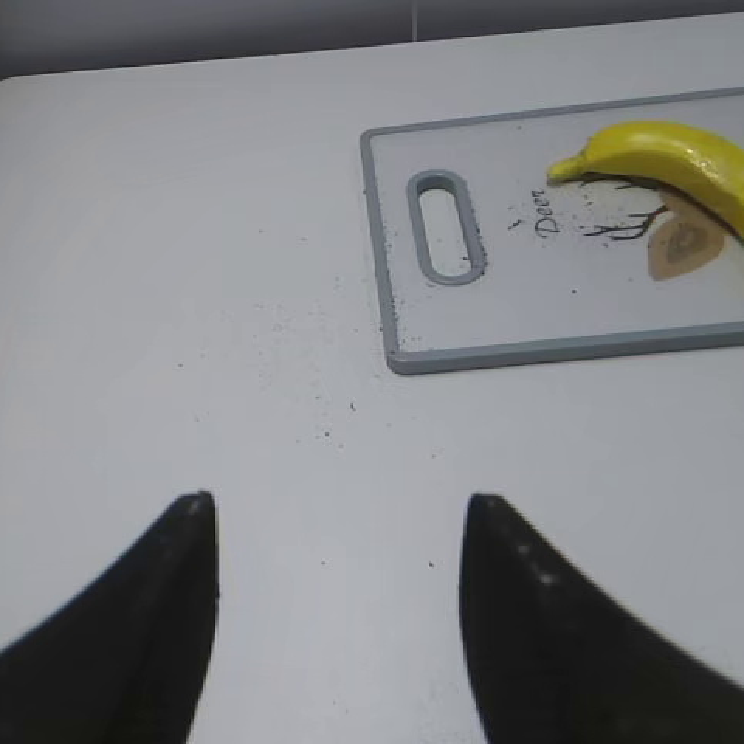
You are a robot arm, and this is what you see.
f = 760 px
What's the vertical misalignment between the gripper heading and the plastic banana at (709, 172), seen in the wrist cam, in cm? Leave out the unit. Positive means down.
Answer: -1.1
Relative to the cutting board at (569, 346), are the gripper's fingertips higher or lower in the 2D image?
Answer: lower
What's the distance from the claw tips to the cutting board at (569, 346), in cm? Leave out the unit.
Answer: 32.5
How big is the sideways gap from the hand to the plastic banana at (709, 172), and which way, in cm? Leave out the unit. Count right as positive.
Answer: 22.3
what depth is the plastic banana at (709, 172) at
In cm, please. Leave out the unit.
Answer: 45.5
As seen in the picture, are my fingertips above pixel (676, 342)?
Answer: no
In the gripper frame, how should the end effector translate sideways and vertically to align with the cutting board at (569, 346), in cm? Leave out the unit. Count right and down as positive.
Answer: [12.9, 7.2]
